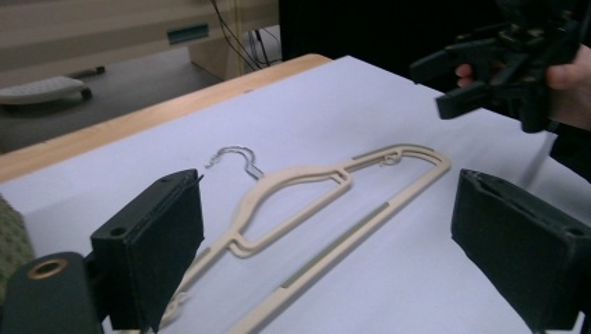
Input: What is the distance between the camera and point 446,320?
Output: about 0.244 meters
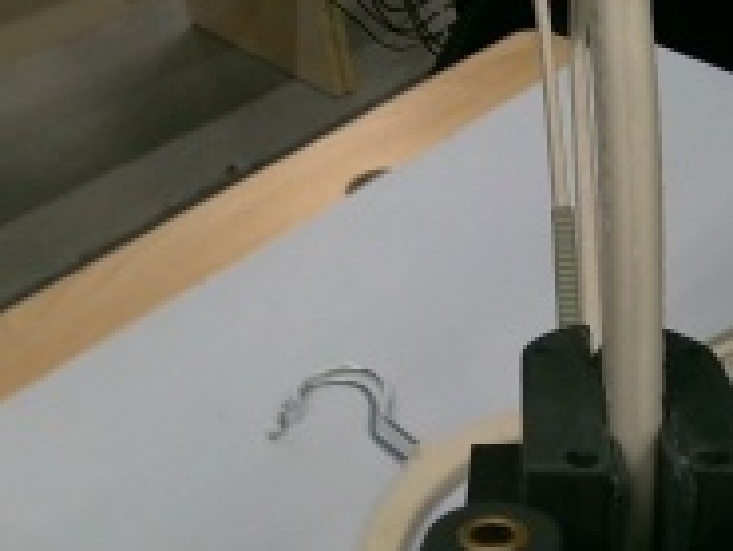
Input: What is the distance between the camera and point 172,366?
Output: about 0.479 meters
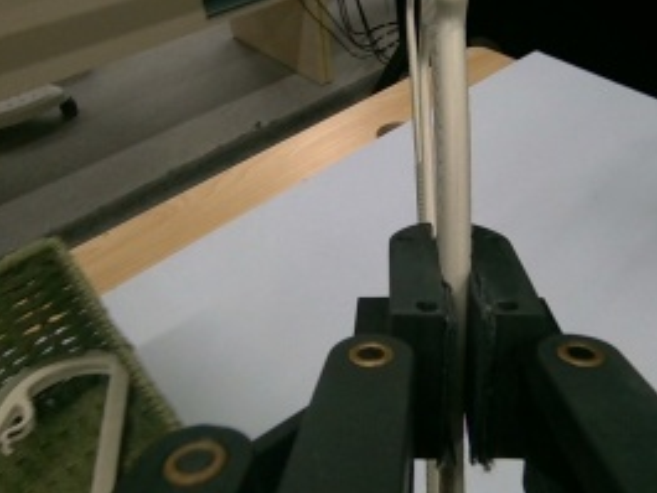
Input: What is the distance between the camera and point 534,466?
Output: about 0.076 meters
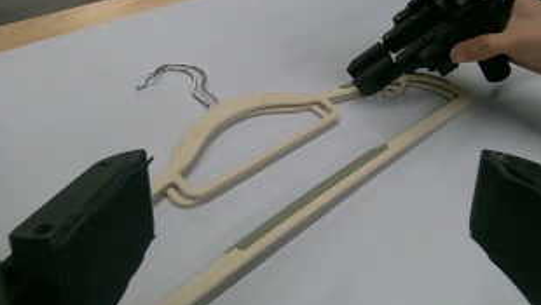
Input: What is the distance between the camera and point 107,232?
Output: about 0.074 meters
